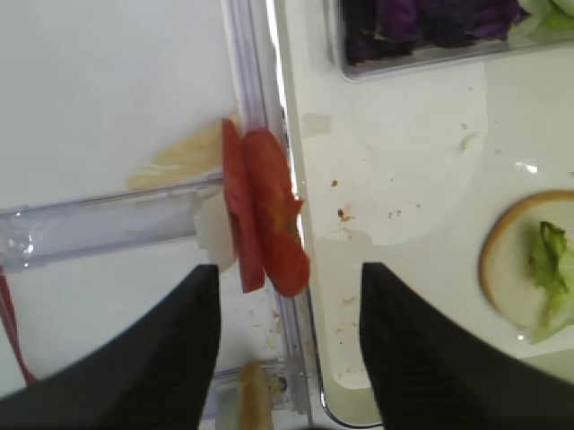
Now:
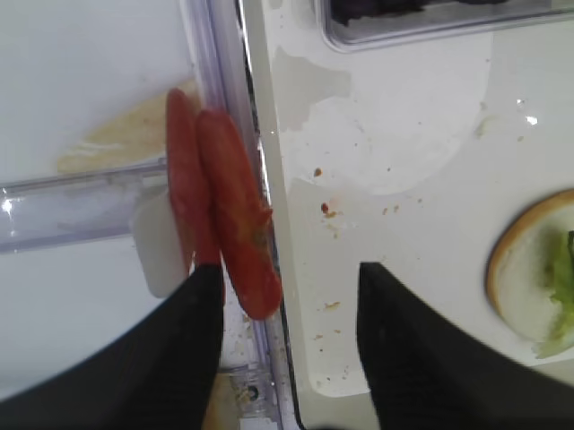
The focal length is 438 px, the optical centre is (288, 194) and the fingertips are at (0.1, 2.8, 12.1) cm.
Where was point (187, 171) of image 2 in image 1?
[238, 176]
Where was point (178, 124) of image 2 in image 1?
[230, 142]
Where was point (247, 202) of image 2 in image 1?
[284, 197]
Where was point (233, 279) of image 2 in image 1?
[268, 267]
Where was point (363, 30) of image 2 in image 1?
[369, 67]
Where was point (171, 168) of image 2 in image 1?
[226, 175]
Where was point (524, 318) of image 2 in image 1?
[514, 306]
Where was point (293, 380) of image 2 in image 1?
[320, 371]
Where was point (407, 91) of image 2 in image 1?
[404, 116]
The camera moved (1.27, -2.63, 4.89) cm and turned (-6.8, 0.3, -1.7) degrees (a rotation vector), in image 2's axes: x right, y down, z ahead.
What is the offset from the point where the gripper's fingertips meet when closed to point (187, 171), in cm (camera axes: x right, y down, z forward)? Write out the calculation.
Match in image 1: (238, 176)
Lens distortion: small
With the camera's turn undone = (238, 176) rotated by (6.8, -0.3, 1.7) degrees = (236, 122)
Shift in x = 236 - 187 = 49 px
Pixels from centre = 236 - 288 = -52 px
Depth = (focal length * move right - pixels from centre * move ahead) / shift = (438 * 1.27 - (-52) * 4.89) / 49 = (556.26 - (-254.28)) / 49 = 810.54 / 49 = 16.5 cm
Right of the camera = (x - centre x) * depth / focal length = (187 - 288) * 16.5 / 438 = -3.8 cm
Down from the camera = (y - centre y) * depth / focal length = (171 - 194) * 16.5 / 438 = -0.9 cm
From the fingertips = (right, down, depth) - fingertips = (-3.8, -0.9, 16.5) - (0.1, 2.8, 12.1) = (-3.9, -3.7, 4.4) cm
Between the fingers? no
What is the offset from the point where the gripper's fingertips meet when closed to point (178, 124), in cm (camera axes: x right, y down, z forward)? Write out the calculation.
Match in image 1: (230, 142)
Lens distortion: small
With the camera's turn undone = (230, 142) rotated by (6.8, -0.3, 1.7) degrees = (229, 86)
Shift in x = 229 - 178 = 51 px
Pixels from centre = 229 - 288 = -59 px
Depth = (focal length * move right - pixels from centre * move ahead) / shift = (438 * 1.27 - (-59) * 4.89) / 51 = (556.26 - (-288.51)) / 51 = 844.77 / 51 = 16.6 cm
Right of the camera = (x - centre x) * depth / focal length = (178 - 288) * 16.6 / 438 = -4.2 cm
Down from the camera = (y - centre y) * depth / focal length = (124 - 194) * 16.6 / 438 = -2.7 cm
From the fingertips = (right, down, depth) - fingertips = (-4.2, -2.7, 16.6) - (0.1, 2.8, 12.1) = (-4.3, -5.5, 4.5) cm
Between the fingers? no
